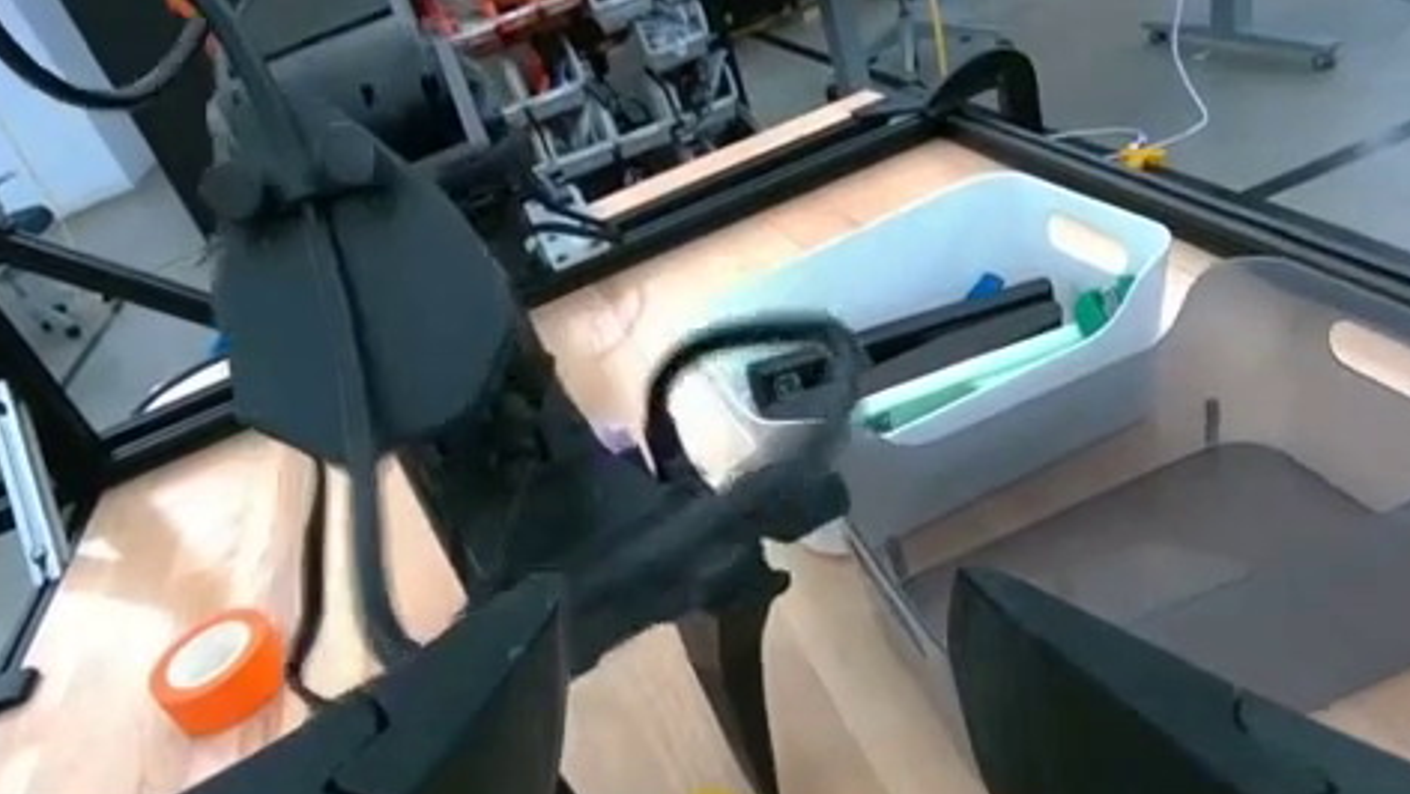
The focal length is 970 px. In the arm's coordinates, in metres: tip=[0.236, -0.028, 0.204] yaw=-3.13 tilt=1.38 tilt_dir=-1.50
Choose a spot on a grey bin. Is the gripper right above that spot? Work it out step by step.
Grey bin: at (1360, 544)
Going straight down, the gripper lands: below the picture
Gap right in the picture ~ 0.135 m
Gap up in the picture ~ 0.115 m
Picture right, in the arm's axes = (cos(yaw), sin(yaw)) = (cos(-3.13), sin(-3.13)) = (-1.000, -0.012)
Picture up, in the arm's axes = (-sin(yaw), cos(yaw)) = (0.012, -1.000)
Move = gap right * picture right + gap up * picture up = 0.135 * (-1.000, -0.012) + 0.115 * (0.012, -1.000) = (-0.134, -0.117) m
New position = tip + move = (0.236, -0.028) + (-0.134, -0.117) = (0.102, -0.145) m
Distance to move = sqrt((-0.134)**2 + (-0.117)**2) = 0.178 m
Lined up (within 0.02 m)? 0.178 >= 0.02, so no
